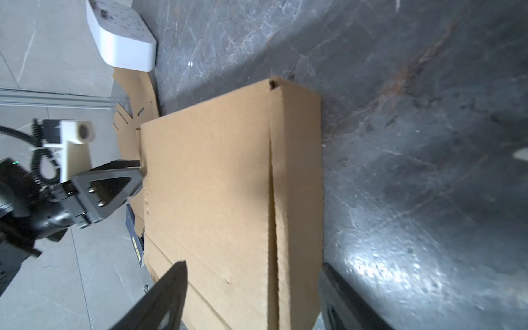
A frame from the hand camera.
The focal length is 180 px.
Looking at the white casing @ <123, 38> and the cardboard @ <231, 154>, the one closer to the robot's fingers is the cardboard.
